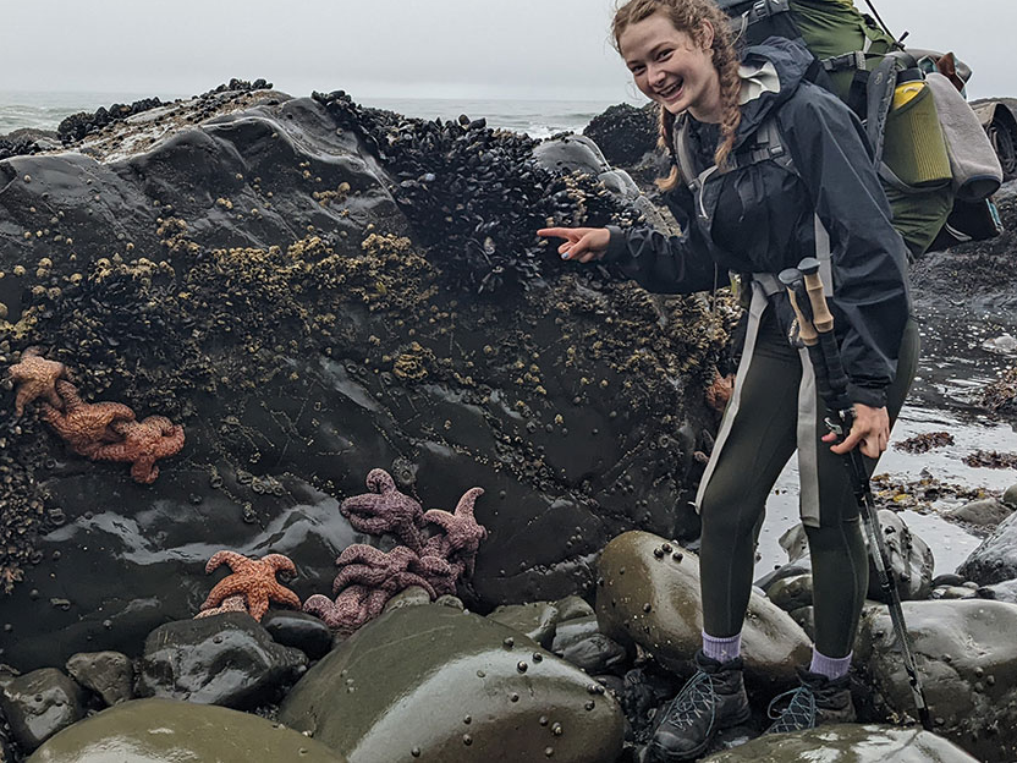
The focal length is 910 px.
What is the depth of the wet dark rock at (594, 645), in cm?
431.2
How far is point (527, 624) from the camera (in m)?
4.602
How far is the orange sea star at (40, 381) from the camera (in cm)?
402.7
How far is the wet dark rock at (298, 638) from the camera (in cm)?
425.4
